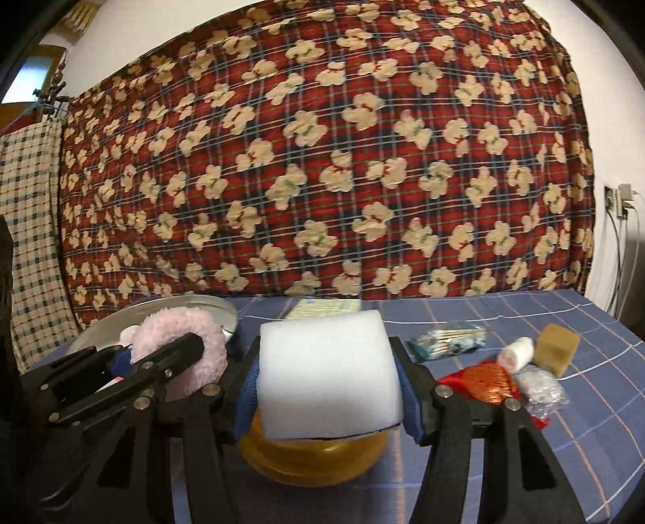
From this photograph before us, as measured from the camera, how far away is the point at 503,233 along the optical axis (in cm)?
41.5

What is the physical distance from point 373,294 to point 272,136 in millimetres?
366

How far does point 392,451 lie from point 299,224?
0.390m

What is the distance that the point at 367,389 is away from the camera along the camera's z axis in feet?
0.292

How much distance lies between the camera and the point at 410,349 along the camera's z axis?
12.13 inches

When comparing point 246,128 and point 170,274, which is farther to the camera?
point 170,274

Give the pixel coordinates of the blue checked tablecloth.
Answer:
[584, 443]

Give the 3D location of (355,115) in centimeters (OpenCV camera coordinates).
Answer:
(5.4, -28.6, 36.8)

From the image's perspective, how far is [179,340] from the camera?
125 mm

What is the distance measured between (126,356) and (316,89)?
481mm

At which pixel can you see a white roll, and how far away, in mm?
[515,355], 200 mm

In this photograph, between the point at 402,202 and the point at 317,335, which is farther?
the point at 402,202

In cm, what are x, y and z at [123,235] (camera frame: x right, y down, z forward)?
(-56.5, -11.9, 51.4)

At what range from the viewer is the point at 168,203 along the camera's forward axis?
45.3 cm

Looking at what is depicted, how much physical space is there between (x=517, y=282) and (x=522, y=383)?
1.172ft

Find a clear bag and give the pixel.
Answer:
(540, 387)

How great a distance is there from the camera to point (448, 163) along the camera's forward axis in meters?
0.389

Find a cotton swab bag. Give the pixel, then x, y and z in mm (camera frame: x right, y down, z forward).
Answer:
(448, 343), at (151, 81, 272)

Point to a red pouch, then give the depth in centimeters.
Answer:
(483,381), 18.6 centimeters

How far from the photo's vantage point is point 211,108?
0.396 meters

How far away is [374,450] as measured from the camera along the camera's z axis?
13.4 centimetres

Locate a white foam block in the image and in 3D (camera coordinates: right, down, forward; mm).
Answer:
(329, 370), at (2, 37, 95)

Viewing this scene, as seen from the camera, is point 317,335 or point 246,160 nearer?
point 317,335
